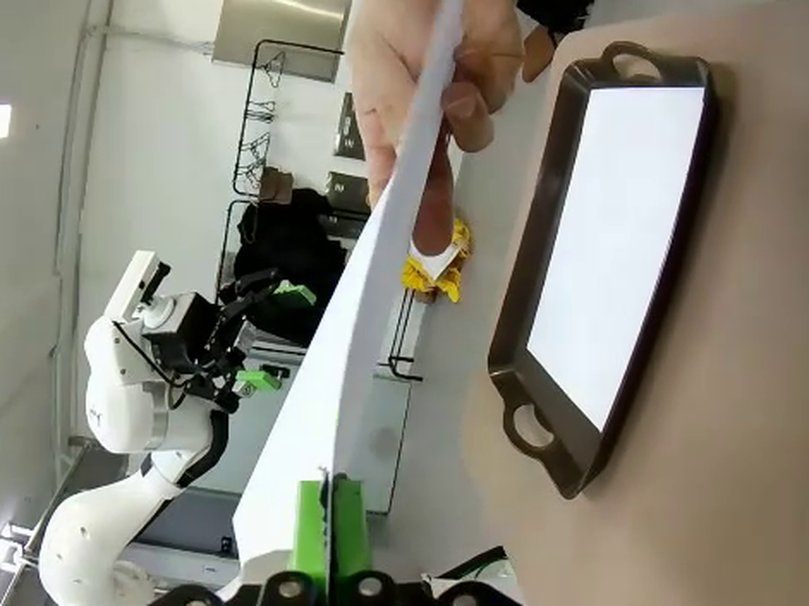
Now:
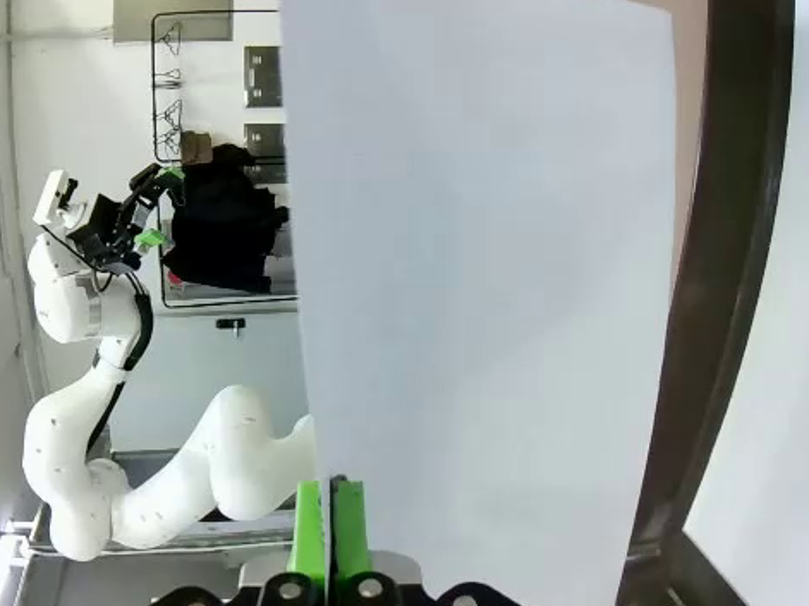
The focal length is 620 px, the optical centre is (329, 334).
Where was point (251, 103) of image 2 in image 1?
[340, 152]
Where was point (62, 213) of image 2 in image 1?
[143, 308]
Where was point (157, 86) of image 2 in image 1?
[249, 115]
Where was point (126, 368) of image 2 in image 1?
[180, 484]
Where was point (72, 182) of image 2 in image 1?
[162, 268]
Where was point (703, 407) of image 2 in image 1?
out of view
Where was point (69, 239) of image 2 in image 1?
[145, 340]
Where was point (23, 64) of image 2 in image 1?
[115, 60]
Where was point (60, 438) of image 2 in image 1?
[88, 550]
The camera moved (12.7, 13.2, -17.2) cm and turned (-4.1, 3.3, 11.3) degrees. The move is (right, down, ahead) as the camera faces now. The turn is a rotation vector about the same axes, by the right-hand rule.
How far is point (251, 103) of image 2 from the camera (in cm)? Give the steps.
Same point in image 1: (340, 152)
Lens distortion: too large to triangulate
Depth ≈ 406.0 cm
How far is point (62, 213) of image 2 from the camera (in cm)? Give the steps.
Same point in image 1: (143, 308)
Lens distortion: too large to triangulate
Depth ≈ 73.8 cm
